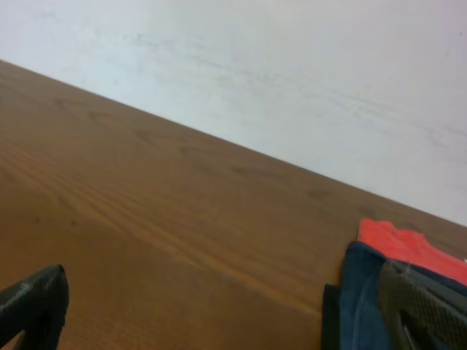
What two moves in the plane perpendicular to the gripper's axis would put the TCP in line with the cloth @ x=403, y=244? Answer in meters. The gripper should go 0.244 m right and 0.190 m down.
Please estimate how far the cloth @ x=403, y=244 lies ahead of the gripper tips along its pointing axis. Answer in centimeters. 27.3 cm in the pointing direction.
